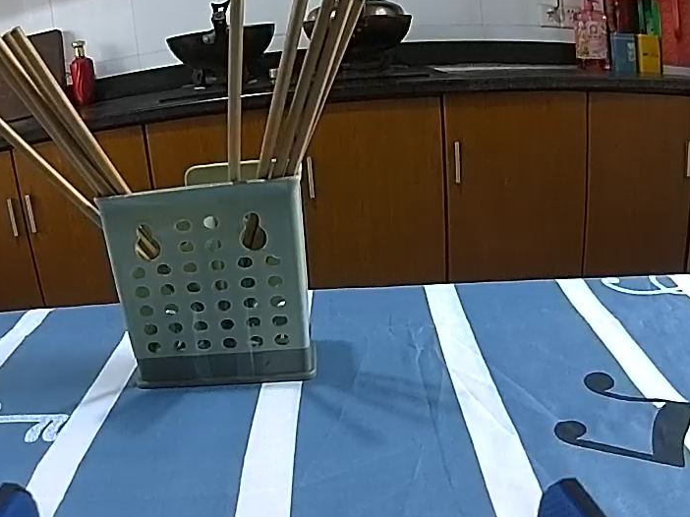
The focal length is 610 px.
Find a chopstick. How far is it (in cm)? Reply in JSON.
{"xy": [273, 132], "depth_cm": 33.4}
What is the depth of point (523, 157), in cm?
145.9
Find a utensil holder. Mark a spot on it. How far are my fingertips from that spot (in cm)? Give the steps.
Where the fingertips would meet: at (295, 489), depth: about 12.9 cm
Utensil holder: at (219, 309), depth: about 40.0 cm
Ahead = object depth - fingertip depth = 40.0 - 12.9 = 27.1 cm
Right of the fingertips: about -4.8 cm
Down from the fingertips: about -4.5 cm
Total distance = sqrt(ahead^2 + right^2 + down^2) = sqrt(27.1^2 + (-4.8)^2 + (-4.5)^2) = 27.9 cm
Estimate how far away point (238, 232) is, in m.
0.374
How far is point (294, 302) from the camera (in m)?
0.397
